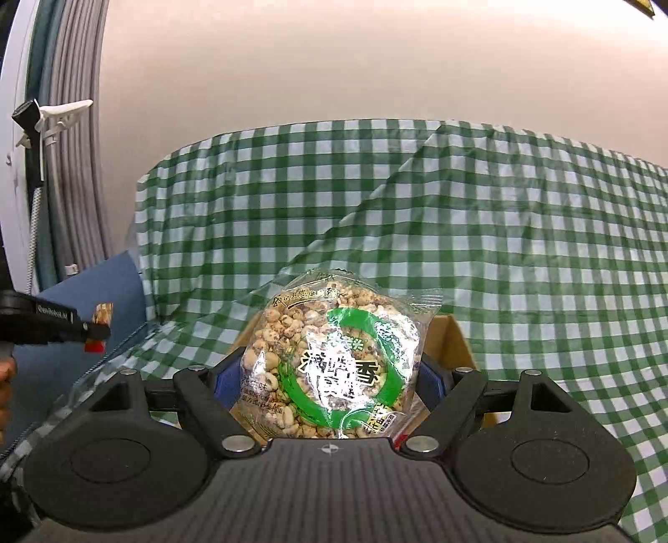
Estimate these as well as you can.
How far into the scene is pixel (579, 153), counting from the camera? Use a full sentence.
Looking through the camera, pixel (579, 153) is about 54.9 cm away.
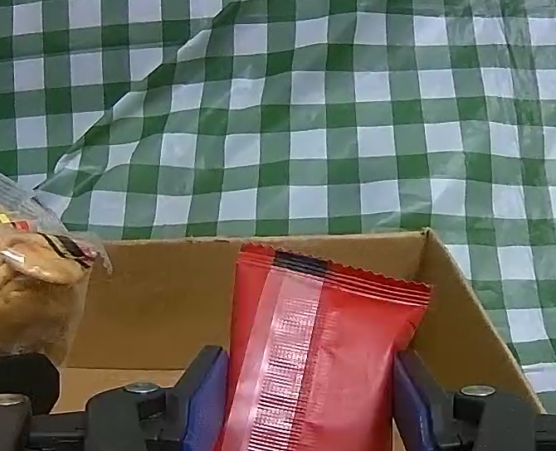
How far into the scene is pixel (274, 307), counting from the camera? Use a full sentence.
Looking through the camera, pixel (274, 307) is about 14.9 cm away.
